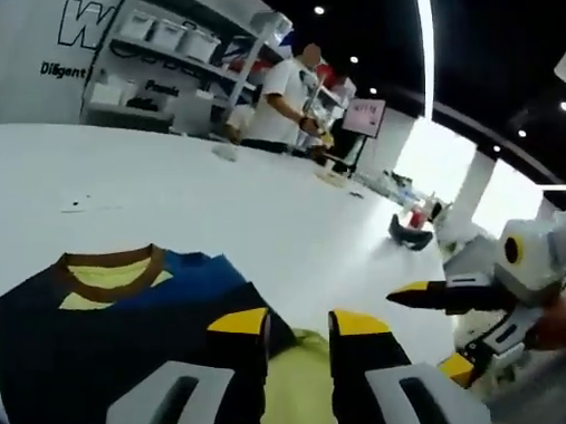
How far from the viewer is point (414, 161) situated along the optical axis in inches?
184.29

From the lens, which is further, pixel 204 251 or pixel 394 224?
pixel 394 224

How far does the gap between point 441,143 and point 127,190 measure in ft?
18.888

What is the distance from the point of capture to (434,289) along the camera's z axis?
0.185 m

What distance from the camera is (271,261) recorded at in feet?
1.126

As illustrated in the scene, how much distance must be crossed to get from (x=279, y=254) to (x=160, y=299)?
0.213 meters

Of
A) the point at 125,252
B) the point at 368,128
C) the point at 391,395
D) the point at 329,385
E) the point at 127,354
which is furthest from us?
the point at 368,128

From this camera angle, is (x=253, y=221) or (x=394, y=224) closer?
(x=253, y=221)

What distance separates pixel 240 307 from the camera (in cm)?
22.0

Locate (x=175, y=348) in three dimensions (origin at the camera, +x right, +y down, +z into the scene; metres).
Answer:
(-0.087, 0.108, 0.152)

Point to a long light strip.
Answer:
[423, 7]

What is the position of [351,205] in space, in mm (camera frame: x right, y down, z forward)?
(278, -25, 944)

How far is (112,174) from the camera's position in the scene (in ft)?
1.086

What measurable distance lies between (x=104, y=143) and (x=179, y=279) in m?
0.430

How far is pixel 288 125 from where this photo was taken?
1.435m

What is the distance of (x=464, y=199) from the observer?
4128mm

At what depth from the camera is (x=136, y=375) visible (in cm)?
11.3

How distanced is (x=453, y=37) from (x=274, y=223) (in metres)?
3.219
